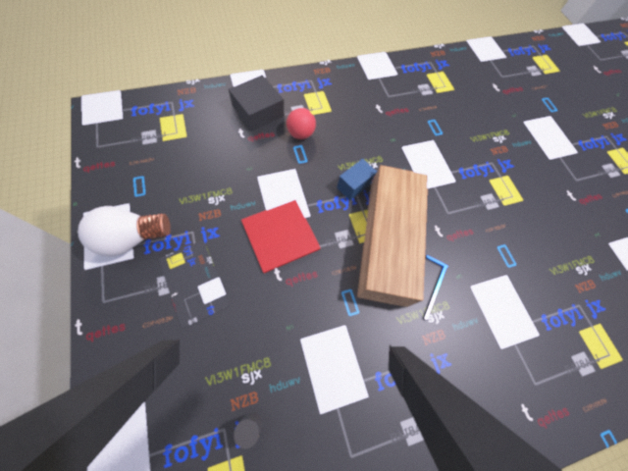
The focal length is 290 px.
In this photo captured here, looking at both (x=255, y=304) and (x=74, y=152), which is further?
(x=74, y=152)

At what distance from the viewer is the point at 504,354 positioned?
323 millimetres

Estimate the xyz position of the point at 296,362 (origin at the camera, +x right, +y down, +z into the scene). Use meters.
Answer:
(-0.018, 0.133, 0.305)

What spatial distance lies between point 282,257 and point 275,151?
0.156m

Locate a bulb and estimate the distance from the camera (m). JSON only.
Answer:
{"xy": [119, 230], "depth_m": 0.299}

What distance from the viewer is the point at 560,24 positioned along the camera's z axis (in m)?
1.675

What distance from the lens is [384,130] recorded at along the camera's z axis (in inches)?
17.01

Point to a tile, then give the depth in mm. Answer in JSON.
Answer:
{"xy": [280, 235], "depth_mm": 352}

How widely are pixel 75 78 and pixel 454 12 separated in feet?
6.421

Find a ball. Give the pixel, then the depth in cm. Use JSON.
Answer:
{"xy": [300, 123], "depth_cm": 38.2}

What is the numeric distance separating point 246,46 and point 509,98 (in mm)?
1341

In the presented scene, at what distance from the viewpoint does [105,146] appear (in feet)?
1.274

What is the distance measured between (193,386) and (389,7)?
6.610 feet

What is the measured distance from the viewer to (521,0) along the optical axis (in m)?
1.737

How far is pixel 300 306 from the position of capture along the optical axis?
1.074 ft

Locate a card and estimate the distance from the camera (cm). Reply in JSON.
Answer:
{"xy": [193, 284], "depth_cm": 32.8}

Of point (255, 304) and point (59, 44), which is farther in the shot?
point (59, 44)

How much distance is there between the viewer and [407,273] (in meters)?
0.304

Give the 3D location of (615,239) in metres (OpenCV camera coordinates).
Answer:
(0.402, 0.006, 0.389)

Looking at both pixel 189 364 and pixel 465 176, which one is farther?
pixel 465 176

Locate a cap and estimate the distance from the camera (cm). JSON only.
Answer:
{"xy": [248, 431], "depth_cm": 25.3}

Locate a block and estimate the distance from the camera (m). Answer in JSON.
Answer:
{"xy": [394, 238], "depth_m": 0.318}

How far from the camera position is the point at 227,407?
0.937ft
